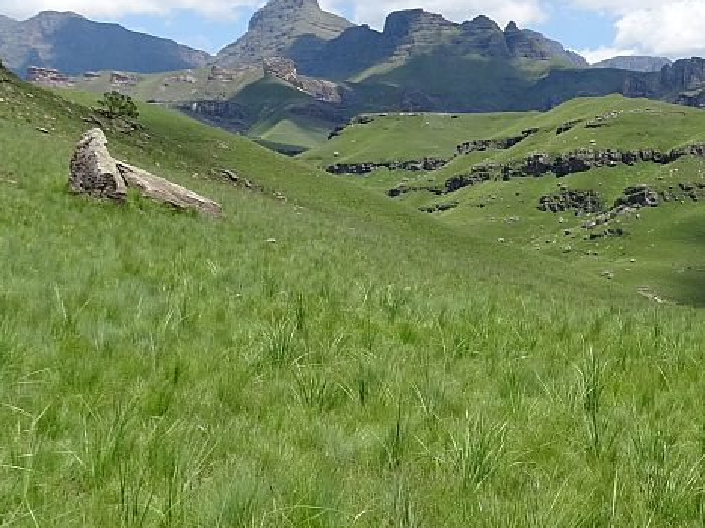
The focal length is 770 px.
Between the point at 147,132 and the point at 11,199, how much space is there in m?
64.2

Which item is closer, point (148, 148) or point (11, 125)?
point (11, 125)

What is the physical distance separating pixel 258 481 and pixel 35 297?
7109mm

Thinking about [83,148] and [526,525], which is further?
[83,148]

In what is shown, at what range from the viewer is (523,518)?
449 centimetres

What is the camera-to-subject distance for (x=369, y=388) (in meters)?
7.75

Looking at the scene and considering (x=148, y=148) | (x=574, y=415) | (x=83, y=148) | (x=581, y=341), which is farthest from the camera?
(x=148, y=148)

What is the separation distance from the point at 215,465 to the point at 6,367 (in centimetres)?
292

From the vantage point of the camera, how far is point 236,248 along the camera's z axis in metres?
21.2

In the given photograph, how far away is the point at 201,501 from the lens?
5.14 m

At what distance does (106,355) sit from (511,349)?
4.44 metres

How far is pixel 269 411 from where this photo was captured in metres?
7.23

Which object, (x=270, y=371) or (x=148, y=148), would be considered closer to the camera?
(x=270, y=371)

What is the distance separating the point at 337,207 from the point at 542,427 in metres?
75.4

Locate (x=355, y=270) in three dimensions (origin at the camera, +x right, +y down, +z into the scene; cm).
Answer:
(26, 16, 2040)

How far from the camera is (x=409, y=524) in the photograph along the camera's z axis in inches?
186

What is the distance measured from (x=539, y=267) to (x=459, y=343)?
64.8 metres

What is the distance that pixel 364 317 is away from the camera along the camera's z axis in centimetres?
1125

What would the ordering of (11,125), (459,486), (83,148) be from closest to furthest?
1. (459,486)
2. (83,148)
3. (11,125)

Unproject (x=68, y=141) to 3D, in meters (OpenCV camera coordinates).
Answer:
(-18.32, -8.62, 59.86)

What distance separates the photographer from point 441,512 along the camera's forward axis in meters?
5.10

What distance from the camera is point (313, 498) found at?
5.21 meters

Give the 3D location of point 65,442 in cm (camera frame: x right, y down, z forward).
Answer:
(-186, 122, 620)
